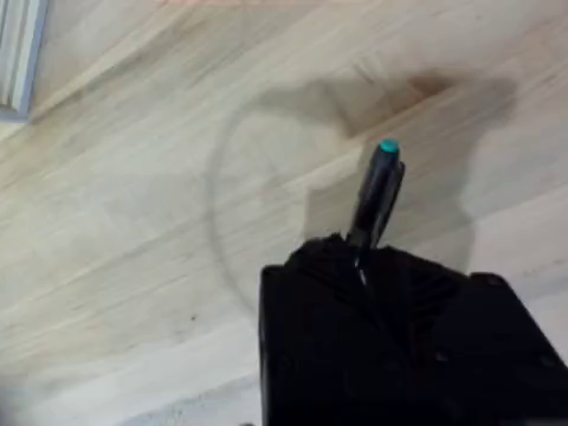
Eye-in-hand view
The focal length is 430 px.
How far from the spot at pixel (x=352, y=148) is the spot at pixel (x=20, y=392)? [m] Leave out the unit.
0.390
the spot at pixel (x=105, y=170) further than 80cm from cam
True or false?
False.
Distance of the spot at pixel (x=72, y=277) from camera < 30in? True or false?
True.
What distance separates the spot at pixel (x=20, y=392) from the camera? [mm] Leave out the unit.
404
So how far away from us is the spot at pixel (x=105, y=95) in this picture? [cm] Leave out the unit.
33.8
